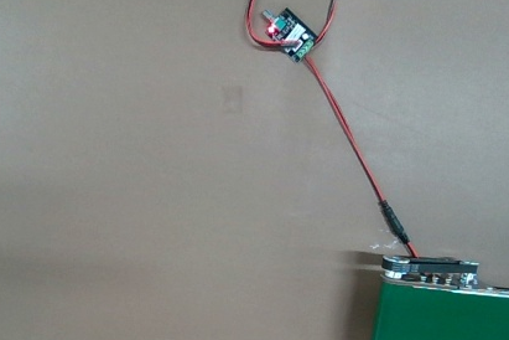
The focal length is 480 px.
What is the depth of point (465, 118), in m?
0.555
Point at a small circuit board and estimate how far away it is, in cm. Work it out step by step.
Location: (285, 26)
Edge pixels: (267, 10), (308, 51)
Apparent span = sqrt((308 - 267)^2 + (51 - 10)^2) = 58 px
Physical span: about 6.4 cm
Depth = focal length * physical span / apparent span = 480 * 6.4 / 58 = 53.0 cm
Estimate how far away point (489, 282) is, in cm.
59.6
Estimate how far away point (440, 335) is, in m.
0.534
